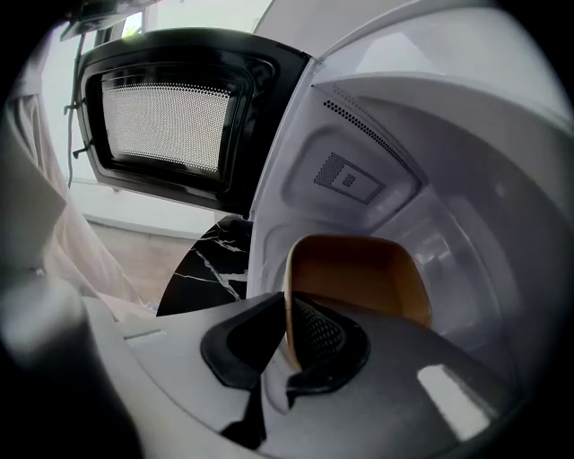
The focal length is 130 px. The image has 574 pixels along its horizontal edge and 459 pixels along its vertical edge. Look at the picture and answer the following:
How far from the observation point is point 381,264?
0.462 feet

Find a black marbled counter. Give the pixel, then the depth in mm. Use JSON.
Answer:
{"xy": [210, 261], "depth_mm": 181}

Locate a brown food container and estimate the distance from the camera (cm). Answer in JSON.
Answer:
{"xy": [359, 277], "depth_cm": 13.6}

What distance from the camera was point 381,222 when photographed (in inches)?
10.38

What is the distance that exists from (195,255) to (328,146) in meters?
0.242

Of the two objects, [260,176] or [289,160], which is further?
[260,176]

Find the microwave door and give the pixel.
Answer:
(169,117)

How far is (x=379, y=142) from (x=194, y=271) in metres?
0.295

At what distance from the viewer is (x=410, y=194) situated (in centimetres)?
19.6

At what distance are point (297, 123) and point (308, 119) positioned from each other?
12 mm

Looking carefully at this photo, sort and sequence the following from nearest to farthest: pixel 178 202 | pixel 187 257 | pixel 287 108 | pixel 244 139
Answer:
pixel 287 108
pixel 244 139
pixel 187 257
pixel 178 202

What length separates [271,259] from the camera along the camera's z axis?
172 mm

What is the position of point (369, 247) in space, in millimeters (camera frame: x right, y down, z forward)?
(87, 20, 133)

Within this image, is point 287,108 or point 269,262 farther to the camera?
point 269,262

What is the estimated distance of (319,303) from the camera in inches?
3.49

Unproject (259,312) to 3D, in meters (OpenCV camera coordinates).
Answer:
(-0.017, 0.051, 0.075)

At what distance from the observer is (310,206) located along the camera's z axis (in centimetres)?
23.5

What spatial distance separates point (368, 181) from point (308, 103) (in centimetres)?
16.3

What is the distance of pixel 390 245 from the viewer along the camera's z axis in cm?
12.9

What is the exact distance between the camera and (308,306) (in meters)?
0.087
